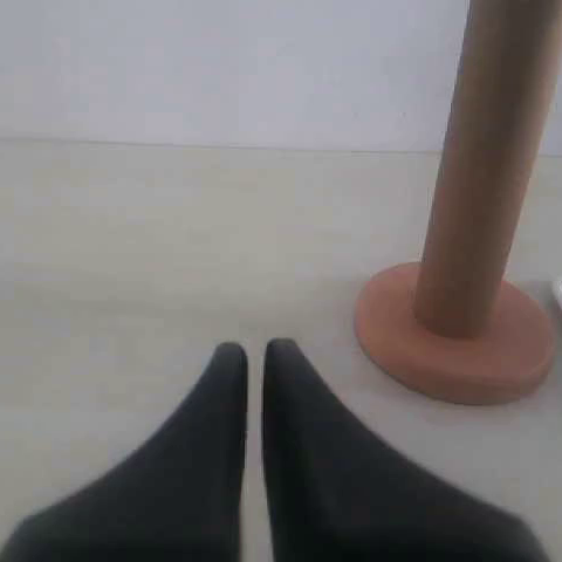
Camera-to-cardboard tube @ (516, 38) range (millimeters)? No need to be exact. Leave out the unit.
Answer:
280
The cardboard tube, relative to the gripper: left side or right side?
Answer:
right
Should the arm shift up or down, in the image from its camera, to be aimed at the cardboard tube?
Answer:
up
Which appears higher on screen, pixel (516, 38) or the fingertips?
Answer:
pixel (516, 38)
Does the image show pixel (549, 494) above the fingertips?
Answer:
no
